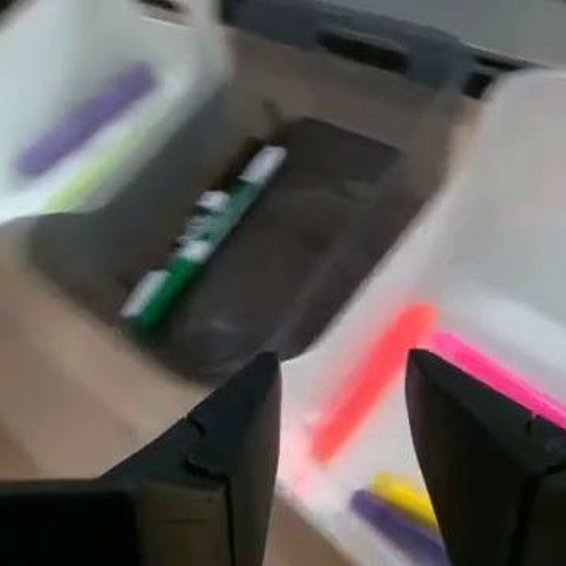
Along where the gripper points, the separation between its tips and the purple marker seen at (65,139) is twenty-nine centimetres.
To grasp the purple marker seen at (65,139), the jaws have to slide left.
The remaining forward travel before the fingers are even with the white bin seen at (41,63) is twenty-nine centimetres.
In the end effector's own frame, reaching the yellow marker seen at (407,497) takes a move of four centimetres right, eleven centimetres down and eight centimetres forward.
